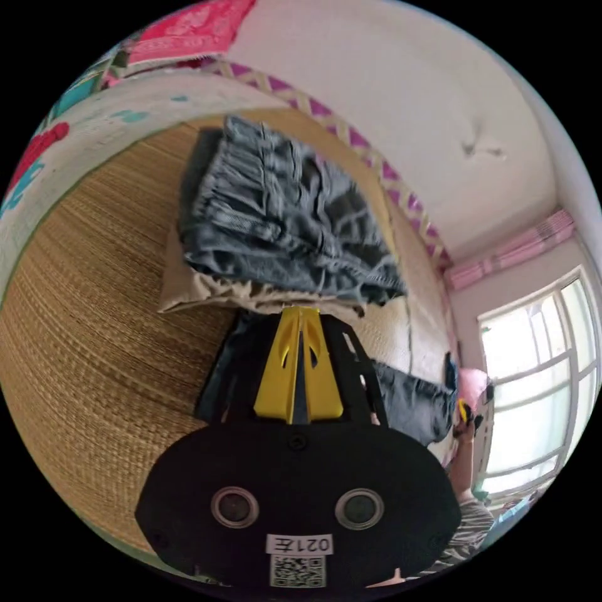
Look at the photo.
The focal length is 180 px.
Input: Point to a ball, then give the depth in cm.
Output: ball not found
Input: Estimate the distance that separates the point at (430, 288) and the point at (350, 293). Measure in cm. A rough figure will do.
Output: 115
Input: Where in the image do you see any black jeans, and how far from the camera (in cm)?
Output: (411, 401), 42 centimetres
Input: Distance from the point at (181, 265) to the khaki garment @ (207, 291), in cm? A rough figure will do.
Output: 4
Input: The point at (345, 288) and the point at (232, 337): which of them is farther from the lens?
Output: point at (345, 288)
